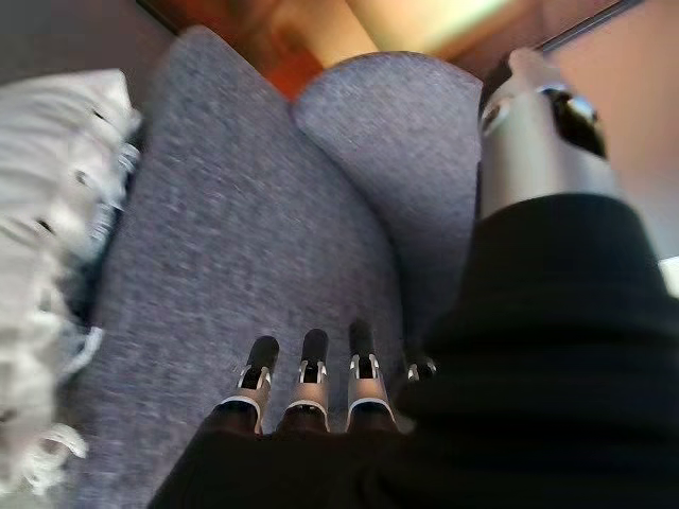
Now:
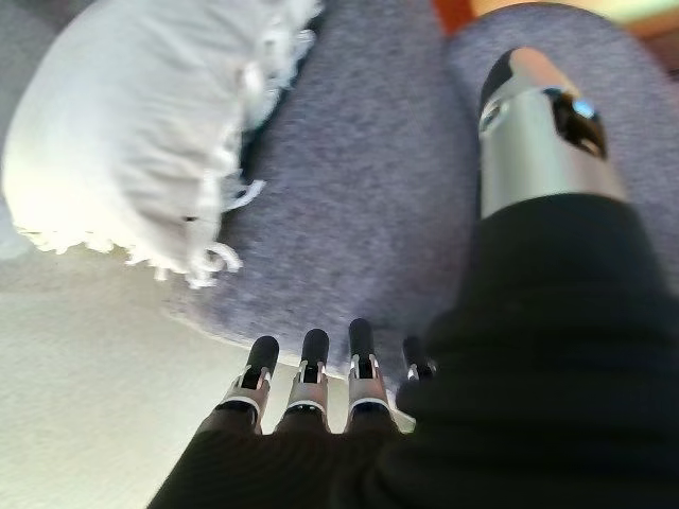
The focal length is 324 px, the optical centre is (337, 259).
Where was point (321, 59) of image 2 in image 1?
[150, 172]
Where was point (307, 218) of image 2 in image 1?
[169, 347]
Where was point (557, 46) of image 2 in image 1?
[387, 89]
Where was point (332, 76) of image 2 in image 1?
[162, 185]
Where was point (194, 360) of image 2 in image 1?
out of view
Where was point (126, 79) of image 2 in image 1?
out of view
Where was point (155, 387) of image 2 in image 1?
out of view
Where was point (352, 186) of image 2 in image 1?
[220, 286]
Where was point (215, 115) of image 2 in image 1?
[16, 277]
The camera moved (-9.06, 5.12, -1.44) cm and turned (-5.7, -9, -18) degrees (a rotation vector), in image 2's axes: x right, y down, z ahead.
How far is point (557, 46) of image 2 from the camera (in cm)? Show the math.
Match in image 1: (387, 89)
Lens distortion: small
Without the rotation = (387, 89) rotated by (5.7, 9, 18) degrees = (507, 71)
Shift in x = 507 − 557 = -50 px
Pixels from centre = 507 − 337 = 170 px
Depth = (focal length × move right − pixels from centre × move ahead) ÷ shift = (324 × (-9.06) − 170 × (-1.44)) ÷ (-50) = (-2935.44 − (-244.8)) ÷ (-50) = -2690.64 ÷ (-50) = 53.8 cm
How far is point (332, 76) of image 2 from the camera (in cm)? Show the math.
Match in image 1: (162, 185)
Lens distortion: small
Without the rotation = (162, 185) rotated by (5.7, 9, 18) degrees = (252, 115)
Shift in x = 252 − 332 = -80 px
Pixels from centre = 252 − 337 = -85 px
Depth = (focal length × move right − pixels from centre × move ahead) ÷ shift = (324 × (-9.06) − (-85) × (-1.44)) ÷ (-80) = (-2935.44 − 122.4) ÷ (-80) = -3057.84 ÷ (-80) = 38.2 cm
